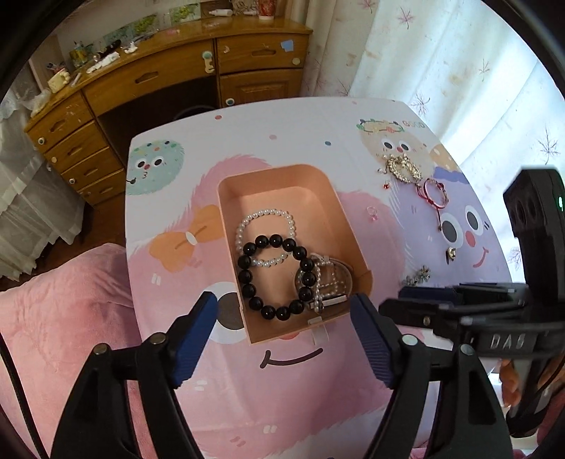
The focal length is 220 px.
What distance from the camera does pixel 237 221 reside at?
254 mm

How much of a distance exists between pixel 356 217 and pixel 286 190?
102mm

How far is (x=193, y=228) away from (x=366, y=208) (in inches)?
9.18

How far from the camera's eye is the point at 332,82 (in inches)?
22.94

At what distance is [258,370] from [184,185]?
0.829 feet

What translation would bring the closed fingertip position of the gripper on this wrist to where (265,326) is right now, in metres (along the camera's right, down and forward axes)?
(-0.017, 0.055, 0.082)

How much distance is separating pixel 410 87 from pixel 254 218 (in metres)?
0.556

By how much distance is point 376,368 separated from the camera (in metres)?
0.072

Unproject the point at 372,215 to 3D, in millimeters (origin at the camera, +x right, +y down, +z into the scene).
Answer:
(127, -33, 285)

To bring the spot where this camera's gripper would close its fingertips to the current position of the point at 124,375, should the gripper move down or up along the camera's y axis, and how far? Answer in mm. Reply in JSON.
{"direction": "down", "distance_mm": 20}

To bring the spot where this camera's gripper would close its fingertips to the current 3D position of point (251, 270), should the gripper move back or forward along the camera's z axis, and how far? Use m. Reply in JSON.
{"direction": "forward", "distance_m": 0.108}

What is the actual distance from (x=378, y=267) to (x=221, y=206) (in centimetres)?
20.3

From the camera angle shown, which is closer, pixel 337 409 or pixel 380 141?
pixel 337 409

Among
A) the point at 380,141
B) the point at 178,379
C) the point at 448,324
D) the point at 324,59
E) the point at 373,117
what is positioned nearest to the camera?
the point at 178,379

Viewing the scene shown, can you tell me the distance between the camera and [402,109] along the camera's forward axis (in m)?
0.425

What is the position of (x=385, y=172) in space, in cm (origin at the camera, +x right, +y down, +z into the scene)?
(17.2, -11.2, 32.1)

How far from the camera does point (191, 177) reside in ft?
0.925

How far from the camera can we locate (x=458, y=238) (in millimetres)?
290

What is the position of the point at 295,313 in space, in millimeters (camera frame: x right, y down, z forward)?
(14, 73, 207)

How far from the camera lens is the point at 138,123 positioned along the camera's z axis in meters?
0.636

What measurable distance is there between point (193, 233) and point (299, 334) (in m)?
0.171

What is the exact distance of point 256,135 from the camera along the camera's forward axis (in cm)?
32.3

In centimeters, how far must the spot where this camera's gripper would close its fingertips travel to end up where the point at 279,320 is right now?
9.9

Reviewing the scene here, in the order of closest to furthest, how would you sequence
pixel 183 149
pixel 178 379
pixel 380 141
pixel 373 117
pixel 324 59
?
pixel 178 379, pixel 183 149, pixel 380 141, pixel 373 117, pixel 324 59

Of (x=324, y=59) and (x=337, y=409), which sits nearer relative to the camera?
(x=337, y=409)

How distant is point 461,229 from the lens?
0.298m

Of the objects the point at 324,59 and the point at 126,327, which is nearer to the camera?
the point at 126,327
